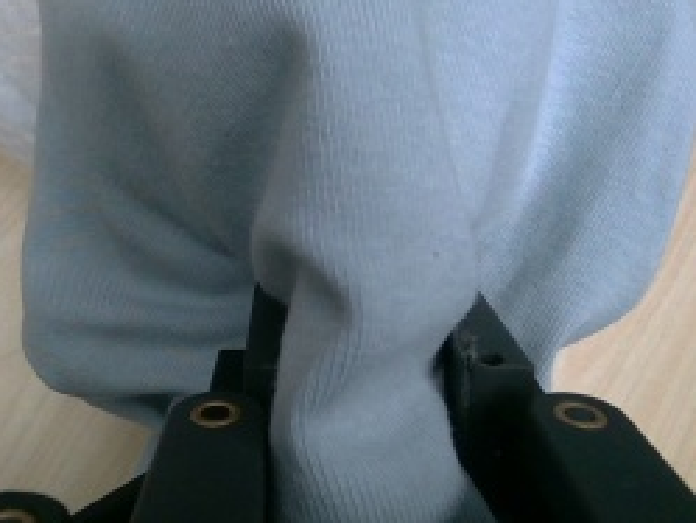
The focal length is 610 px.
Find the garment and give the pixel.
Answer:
(359, 113)

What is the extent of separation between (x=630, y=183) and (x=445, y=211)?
0.051 meters

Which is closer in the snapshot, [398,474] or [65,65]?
[398,474]

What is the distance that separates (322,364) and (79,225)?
67 millimetres

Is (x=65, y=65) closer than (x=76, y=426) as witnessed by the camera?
Yes

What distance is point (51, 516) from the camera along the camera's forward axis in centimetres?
5.9

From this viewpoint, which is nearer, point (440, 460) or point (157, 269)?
point (440, 460)

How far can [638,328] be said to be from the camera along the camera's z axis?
24.2cm

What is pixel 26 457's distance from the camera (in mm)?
184

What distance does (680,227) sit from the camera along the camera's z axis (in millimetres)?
257

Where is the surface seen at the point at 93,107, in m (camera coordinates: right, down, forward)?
(-0.040, -0.024, 0.094)

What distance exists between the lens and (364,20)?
0.244 ft

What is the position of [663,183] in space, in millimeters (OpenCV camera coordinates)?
(55, -14, 110)

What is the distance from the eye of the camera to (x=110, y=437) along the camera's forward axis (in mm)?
190

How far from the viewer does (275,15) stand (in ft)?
0.250

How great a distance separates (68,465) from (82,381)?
0.084 metres

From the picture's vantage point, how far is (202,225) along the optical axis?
0.331 feet
